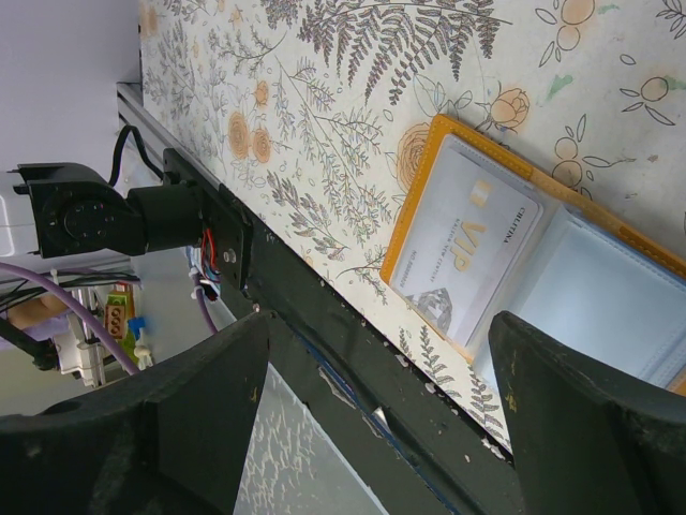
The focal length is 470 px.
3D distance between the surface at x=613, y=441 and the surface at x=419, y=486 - 25.1 centimeters
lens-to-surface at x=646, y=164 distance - 15.6 centimeters
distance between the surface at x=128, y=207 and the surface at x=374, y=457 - 29.1 centimeters
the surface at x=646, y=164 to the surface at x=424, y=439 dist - 19.9 centimeters
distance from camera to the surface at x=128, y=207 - 41.5 centimeters
